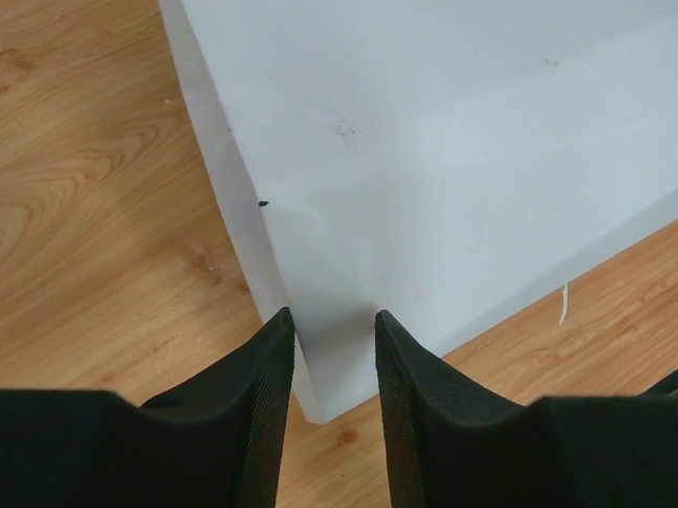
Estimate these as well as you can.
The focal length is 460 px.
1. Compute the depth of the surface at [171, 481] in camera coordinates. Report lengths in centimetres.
Close to 4.7 cm.
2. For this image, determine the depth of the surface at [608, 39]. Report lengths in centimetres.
Close to 16.7 cm.
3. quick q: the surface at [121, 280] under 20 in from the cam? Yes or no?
Yes.
